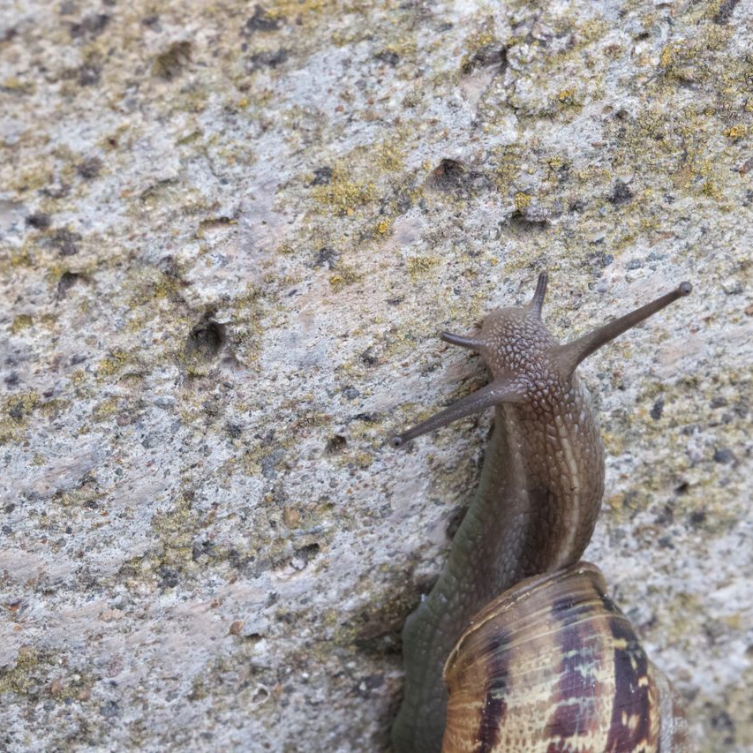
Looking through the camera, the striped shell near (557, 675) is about 11 cm away.
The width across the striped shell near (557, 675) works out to 2 cm.
